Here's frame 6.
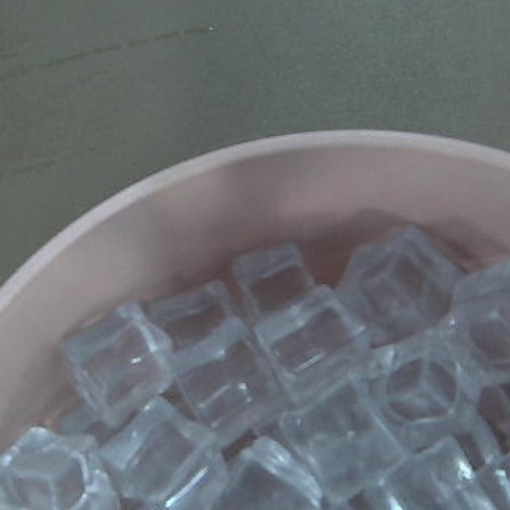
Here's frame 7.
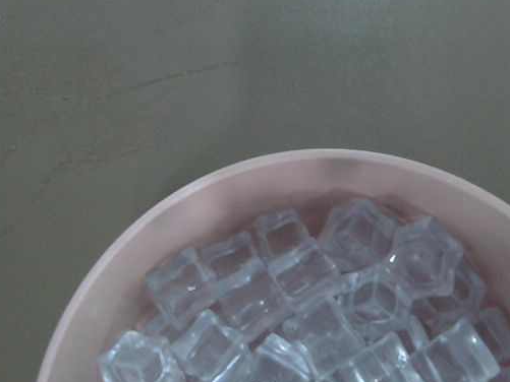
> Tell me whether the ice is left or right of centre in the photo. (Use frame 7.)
right
